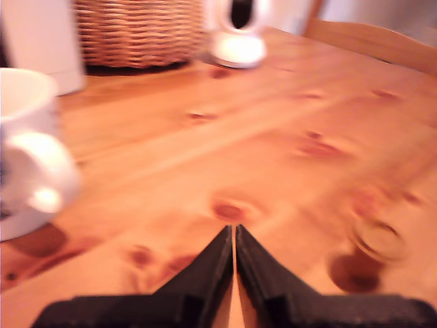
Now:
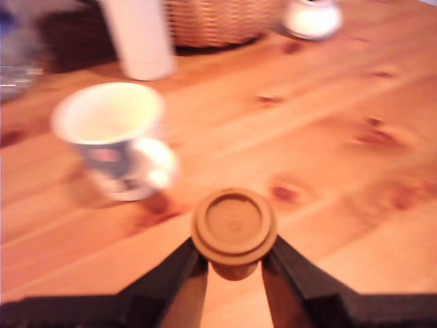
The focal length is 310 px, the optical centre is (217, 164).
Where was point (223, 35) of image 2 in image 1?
[147, 55]
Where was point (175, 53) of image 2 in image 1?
[86, 73]
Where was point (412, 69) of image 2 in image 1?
[338, 92]
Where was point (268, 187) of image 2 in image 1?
[210, 206]
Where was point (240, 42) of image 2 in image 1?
[164, 64]
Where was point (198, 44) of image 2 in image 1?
[116, 63]
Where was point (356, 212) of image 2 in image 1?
[317, 225]
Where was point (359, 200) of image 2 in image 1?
[318, 212]
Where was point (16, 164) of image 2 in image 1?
out of view
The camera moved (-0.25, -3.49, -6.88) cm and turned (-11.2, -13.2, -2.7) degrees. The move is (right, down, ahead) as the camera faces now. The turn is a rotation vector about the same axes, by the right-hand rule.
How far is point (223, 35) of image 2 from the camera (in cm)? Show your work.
Match in image 1: (147, 55)
Lens distortion: small
Without the rotation = (147, 55) rotated by (11.2, 13.2, 2.7) degrees = (224, -17)
Disparity in y = -17 - 35 = -52 px
Pixels from centre = -17 - 164 = -181 px
Depth = (focal length * move down - pixels from centre * move ahead) / disparity = (310 * (-3.49) - (-181) * (-6.88)) / (-52) = (-1081.9 - 1245.28) / (-52) = -2327.18 / (-52) = 44.8 cm
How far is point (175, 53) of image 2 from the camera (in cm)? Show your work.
Match in image 1: (86, 73)
Lens distortion: small
Without the rotation = (86, 73) rotated by (11.2, 13.2, 2.7) degrees = (163, 6)
Disparity in y = 6 - 53 = -47 px
Pixels from centre = 6 - 164 = -158 px
Depth = (focal length * move down - pixels from centre * move ahead) / disparity = (310 * (-3.49) - (-158) * (-6.88)) / (-47) = (-1081.9 - 1087.04) / (-47) = -2168.94 / (-47) = 46.1 cm
